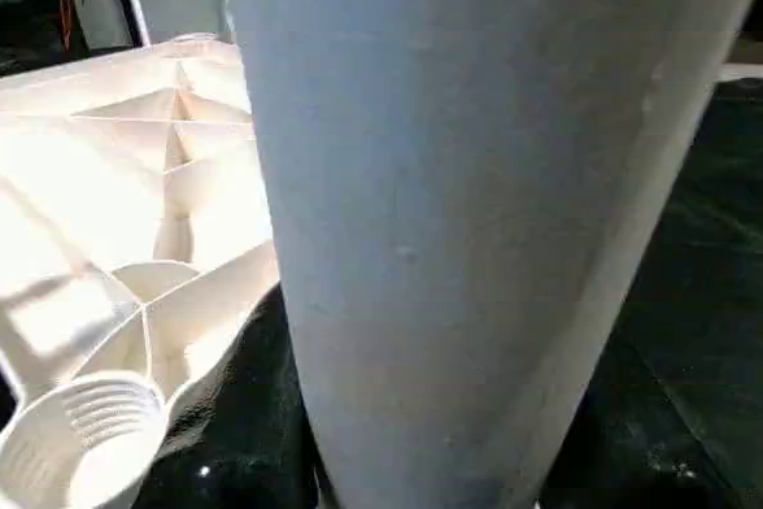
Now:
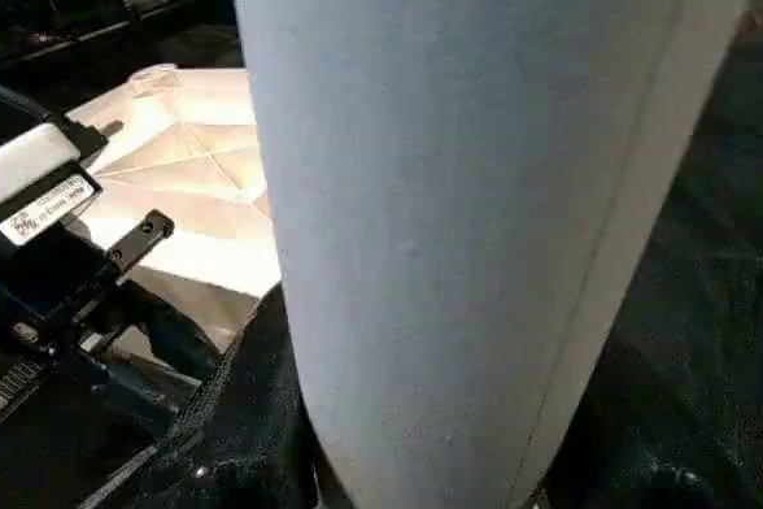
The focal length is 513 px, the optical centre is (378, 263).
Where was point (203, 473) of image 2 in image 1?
on the gripper
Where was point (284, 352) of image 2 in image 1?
on the gripper
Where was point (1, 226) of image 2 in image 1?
out of view
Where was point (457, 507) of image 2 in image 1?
on the gripper
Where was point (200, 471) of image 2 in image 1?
on the gripper
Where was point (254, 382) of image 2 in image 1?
on the gripper
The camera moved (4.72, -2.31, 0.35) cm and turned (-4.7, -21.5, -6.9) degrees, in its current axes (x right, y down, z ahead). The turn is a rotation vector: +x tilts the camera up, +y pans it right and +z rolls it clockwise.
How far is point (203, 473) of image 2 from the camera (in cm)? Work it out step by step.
In image 1: it moves with the camera, so can't triangulate
Depth by eye ~ 5.8 cm
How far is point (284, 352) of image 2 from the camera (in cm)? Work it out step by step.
In image 1: it moves with the camera, so can't triangulate
Depth by eye ~ 7.5 cm
